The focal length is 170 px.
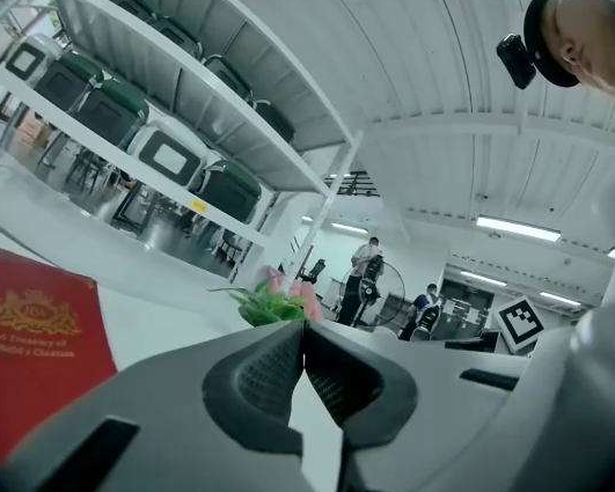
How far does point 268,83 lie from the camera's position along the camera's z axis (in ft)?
2.73

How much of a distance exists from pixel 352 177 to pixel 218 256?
432.4 cm

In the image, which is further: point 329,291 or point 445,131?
point 329,291

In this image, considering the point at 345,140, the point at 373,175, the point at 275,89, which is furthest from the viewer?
the point at 373,175

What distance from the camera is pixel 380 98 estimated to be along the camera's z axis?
151.0cm

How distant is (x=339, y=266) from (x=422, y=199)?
9.607 feet

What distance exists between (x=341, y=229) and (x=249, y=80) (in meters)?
4.93

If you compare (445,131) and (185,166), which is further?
(445,131)

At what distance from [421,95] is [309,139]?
1.32 metres

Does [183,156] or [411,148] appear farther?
[411,148]

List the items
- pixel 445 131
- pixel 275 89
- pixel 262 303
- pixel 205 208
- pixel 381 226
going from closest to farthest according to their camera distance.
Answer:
pixel 262 303
pixel 205 208
pixel 275 89
pixel 445 131
pixel 381 226

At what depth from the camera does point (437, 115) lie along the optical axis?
4.314 feet

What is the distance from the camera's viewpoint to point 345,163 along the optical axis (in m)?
1.06

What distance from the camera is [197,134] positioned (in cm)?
91.3

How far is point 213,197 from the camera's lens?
28.17 inches

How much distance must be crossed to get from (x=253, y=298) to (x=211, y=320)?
0.20m

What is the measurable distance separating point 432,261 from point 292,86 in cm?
443.2

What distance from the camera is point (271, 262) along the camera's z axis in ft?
4.63

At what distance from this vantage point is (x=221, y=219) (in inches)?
25.51

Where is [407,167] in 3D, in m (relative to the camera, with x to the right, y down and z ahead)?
(1.534, -1.184, 2.328)

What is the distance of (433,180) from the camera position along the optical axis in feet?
7.43

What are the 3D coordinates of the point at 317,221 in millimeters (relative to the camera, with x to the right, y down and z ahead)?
(61, -142, 1015)

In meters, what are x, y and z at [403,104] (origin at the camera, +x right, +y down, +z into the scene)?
(1.072, -1.530, 1.443)
